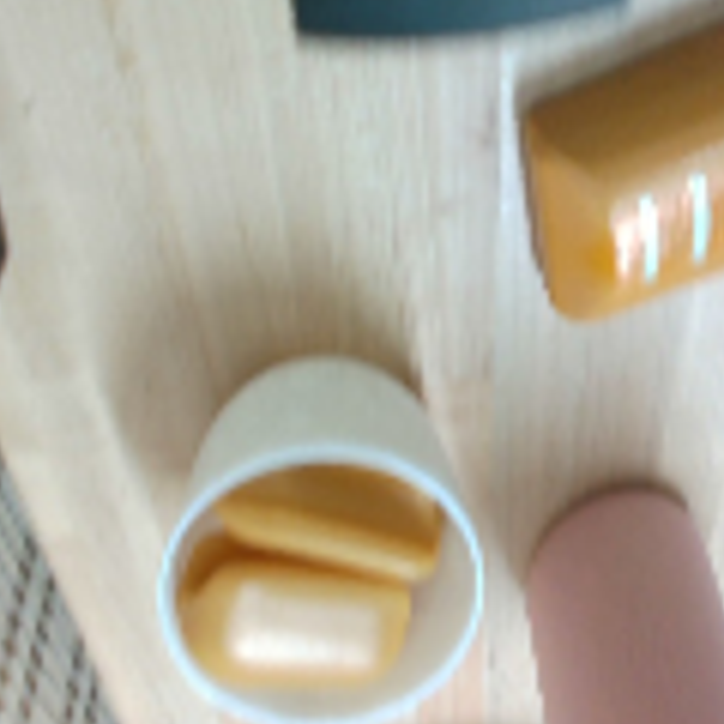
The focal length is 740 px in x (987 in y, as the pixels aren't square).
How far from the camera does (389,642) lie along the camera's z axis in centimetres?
26.1

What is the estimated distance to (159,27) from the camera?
20.3 centimetres

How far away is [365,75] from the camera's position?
0.212 metres

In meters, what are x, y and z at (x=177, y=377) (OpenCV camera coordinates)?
(-0.064, 0.004, 0.261)

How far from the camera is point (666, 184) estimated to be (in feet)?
0.661

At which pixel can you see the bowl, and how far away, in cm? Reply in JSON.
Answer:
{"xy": [316, 552], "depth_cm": 24.2}

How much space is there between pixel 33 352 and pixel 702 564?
0.245 meters

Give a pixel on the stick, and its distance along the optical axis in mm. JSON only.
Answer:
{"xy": [648, 177], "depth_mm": 201}

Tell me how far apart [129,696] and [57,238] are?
192 millimetres

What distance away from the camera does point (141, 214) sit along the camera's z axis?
0.229 m

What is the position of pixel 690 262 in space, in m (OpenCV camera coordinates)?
(0.092, -0.021, 0.210)

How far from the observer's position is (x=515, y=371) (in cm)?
26.7

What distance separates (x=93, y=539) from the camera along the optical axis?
11.80 inches

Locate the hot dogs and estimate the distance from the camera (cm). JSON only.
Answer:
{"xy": [310, 582], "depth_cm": 24.9}

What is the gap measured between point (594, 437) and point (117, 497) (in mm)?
183

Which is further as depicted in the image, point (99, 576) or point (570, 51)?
point (99, 576)

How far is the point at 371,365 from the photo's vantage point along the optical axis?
25.9 cm

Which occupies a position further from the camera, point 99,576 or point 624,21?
point 99,576

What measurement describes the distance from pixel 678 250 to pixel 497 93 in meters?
0.061
